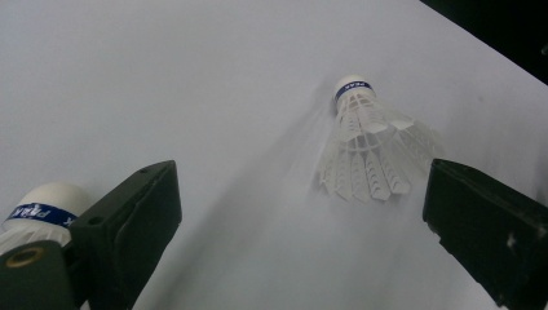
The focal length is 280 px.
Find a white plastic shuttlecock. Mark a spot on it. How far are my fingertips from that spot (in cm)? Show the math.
Where the fingertips would meet: pixel (298, 173), depth ≈ 11.4 cm
White plastic shuttlecock: pixel (383, 146), depth ≈ 19.2 cm
Ahead = object depth - fingertip depth = 19.2 - 11.4 = 7.8 cm
Right of the fingertips ≈ 6.5 cm
Down from the fingertips ≈ -1.3 cm
Straight-line distance = sqrt(ahead^2 + right^2 + down^2) = sqrt(7.8^2 + 6.5^2 + (-1.3)^2) = 10.2 cm
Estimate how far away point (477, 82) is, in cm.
25.3
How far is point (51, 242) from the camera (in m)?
0.064
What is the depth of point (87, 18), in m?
0.181
